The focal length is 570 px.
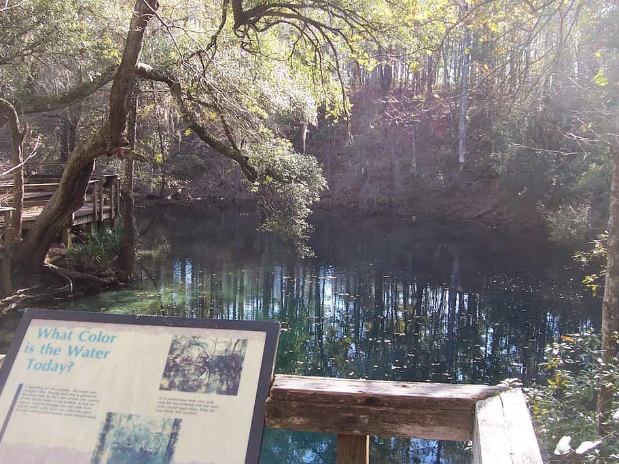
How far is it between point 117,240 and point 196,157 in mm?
17610

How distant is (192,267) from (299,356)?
25.3ft

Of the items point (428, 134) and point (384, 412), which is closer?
point (384, 412)

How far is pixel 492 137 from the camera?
88.0ft

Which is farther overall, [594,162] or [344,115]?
[594,162]

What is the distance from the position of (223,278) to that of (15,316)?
6.00 m

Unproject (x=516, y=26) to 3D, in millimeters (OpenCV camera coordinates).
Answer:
(1966, -1959, 5384)

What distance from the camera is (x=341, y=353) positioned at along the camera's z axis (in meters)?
10.5

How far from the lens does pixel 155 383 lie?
1843mm

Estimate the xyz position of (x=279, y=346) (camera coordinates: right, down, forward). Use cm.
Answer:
(-55, 211, 1045)

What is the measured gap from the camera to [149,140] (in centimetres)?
1823

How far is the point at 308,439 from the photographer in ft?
25.1

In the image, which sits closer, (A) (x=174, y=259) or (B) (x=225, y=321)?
(B) (x=225, y=321)

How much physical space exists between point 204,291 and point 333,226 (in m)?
12.9

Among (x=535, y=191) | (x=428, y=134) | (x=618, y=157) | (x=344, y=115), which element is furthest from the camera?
(x=428, y=134)

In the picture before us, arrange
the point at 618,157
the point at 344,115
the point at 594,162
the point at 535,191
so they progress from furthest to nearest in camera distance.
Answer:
the point at 535,191 > the point at 594,162 > the point at 344,115 > the point at 618,157

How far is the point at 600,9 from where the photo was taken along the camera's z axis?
6525 mm

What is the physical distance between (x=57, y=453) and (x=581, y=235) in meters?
19.1

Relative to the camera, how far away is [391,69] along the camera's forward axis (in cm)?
3403

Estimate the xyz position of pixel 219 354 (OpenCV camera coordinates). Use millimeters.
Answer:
(-299, 405, 1872)

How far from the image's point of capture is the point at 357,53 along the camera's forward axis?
860 cm

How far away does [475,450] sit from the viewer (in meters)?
1.75

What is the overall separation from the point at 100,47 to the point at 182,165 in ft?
62.4
